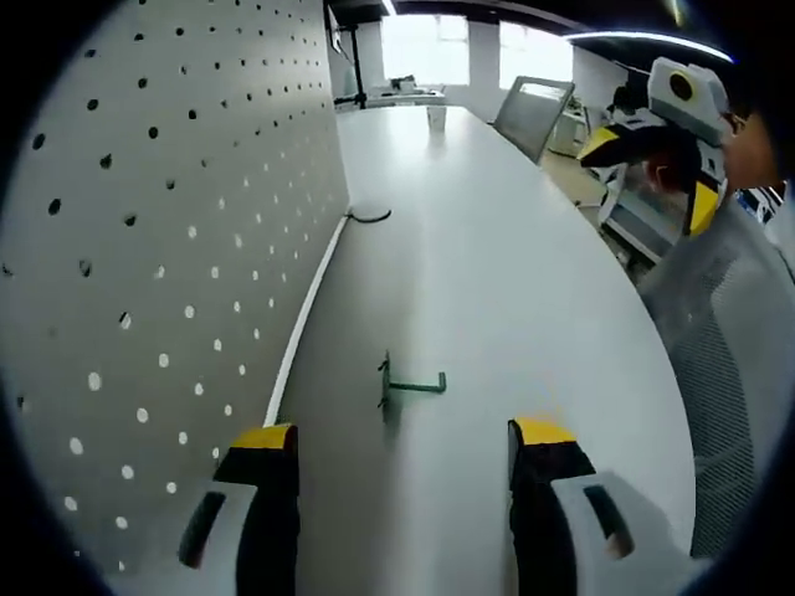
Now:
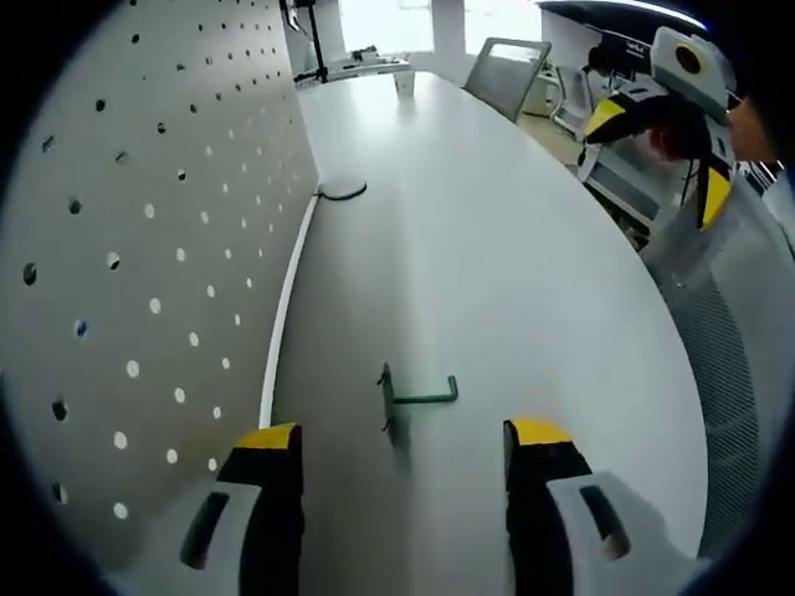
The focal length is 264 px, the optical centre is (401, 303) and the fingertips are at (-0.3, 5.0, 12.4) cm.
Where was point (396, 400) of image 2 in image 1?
[392, 385]
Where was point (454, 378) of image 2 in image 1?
[444, 373]
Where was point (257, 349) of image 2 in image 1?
[272, 360]
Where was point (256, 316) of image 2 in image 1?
[274, 332]
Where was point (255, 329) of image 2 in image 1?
[272, 344]
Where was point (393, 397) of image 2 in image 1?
[389, 382]
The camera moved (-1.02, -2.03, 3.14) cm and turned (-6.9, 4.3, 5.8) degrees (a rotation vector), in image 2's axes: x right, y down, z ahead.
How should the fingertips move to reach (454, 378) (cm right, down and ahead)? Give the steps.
In image 1: (444, 373)
Lens distortion: small
With the camera's turn undone = (444, 373) rotated by (6.9, -4.3, -5.8) degrees = (428, 336)
Parallax in y = 336 - 378 = -42 px
Pixels from centre = 336 - 303 = 33 px
Depth = (focal length * move down - pixels from centre * move ahead) / parallax = (264 * (-2.03) - 33 * 3.14) / (-42) = (-535.92 - 103.62) / (-42) = -639.54 / (-42) = 15.2 cm
Right of the camera ≈ 3.2 cm
Down from the camera ≈ 4.5 cm
From the fingertips = (right, down, depth) - fingertips = (3.2, 4.5, 15.2) - (-0.3, 5.0, 12.4) = (3.5, -0.5, 2.8) cm
Would closing now pinch that exact spot? no
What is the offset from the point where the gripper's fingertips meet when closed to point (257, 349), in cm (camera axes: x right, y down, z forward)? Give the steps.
In image 1: (272, 360)
Lens distortion: too large to triangulate
Depth ≈ 14.3 cm
Right of the camera ≈ -8.8 cm
Down from the camera ≈ 2.8 cm
From the fingertips = (right, down, depth) - fingertips = (-8.8, 2.8, 14.3) - (-0.3, 5.0, 12.4) = (-8.5, -2.2, 1.9) cm
Would closing now pinch that exact spot? no
